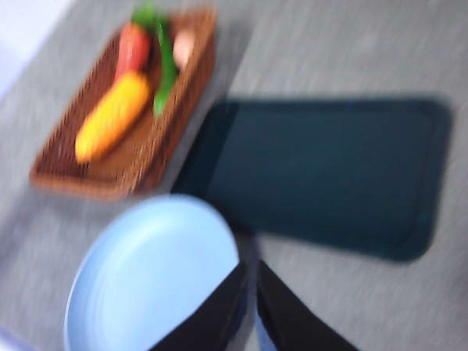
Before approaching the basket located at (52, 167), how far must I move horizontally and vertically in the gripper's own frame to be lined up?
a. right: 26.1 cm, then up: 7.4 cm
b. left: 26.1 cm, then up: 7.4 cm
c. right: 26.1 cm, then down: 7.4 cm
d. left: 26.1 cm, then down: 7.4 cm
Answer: d
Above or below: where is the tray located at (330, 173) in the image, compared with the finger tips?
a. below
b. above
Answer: b
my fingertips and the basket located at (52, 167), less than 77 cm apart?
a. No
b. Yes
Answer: b
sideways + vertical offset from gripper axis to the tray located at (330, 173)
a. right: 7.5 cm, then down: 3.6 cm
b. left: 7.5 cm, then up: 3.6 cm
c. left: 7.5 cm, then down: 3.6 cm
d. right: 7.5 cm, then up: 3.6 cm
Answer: a
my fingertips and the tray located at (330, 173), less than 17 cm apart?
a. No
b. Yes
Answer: a
